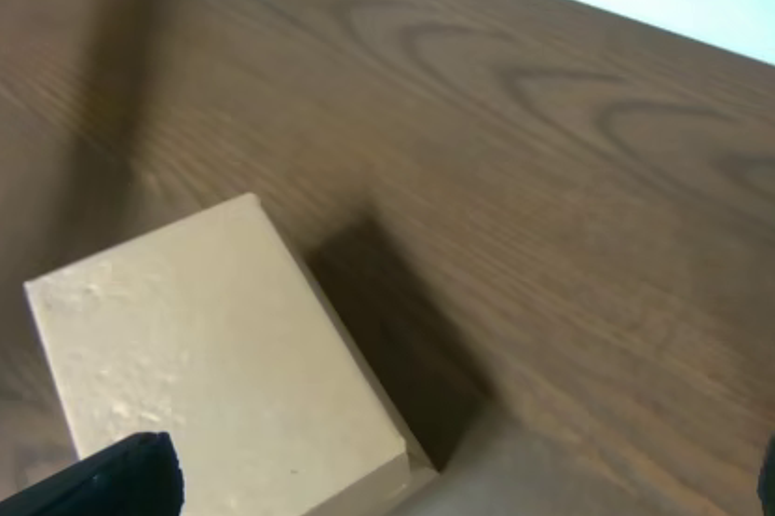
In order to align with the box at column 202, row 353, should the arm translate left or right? Left
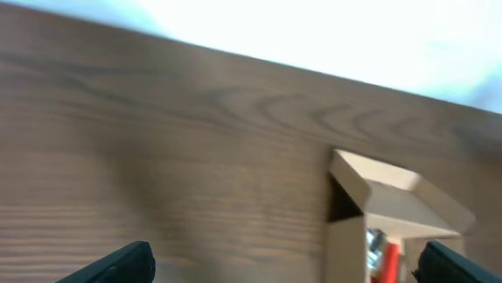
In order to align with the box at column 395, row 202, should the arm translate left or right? Right
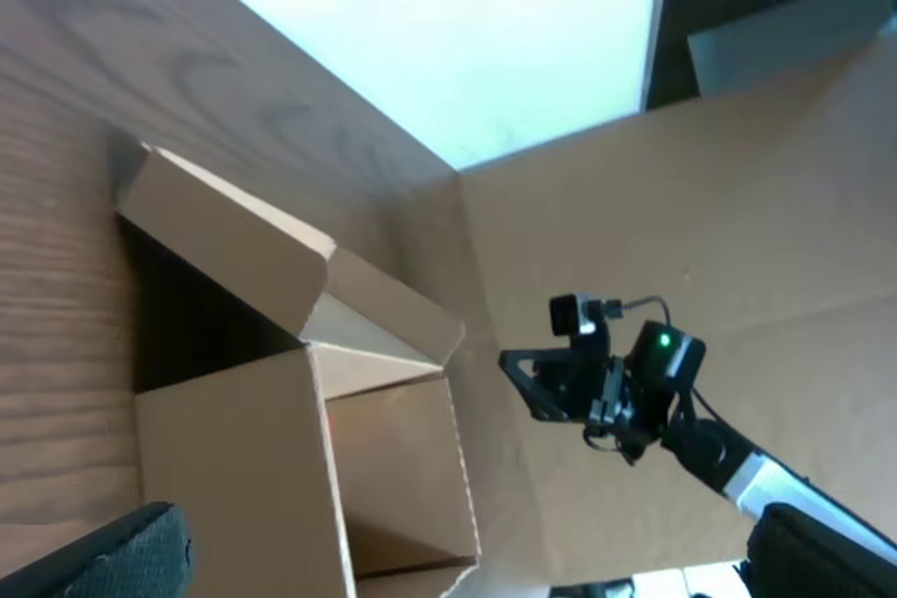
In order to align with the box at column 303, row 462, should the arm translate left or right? Left
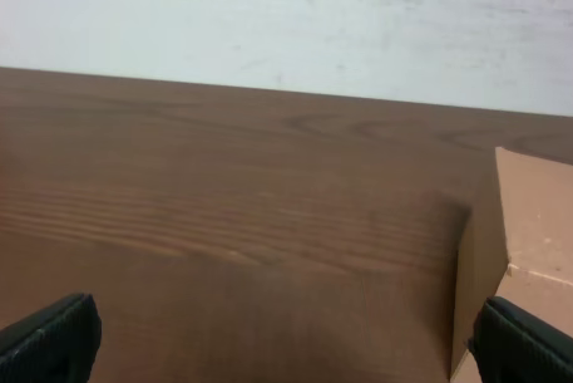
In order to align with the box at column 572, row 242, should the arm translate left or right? Right
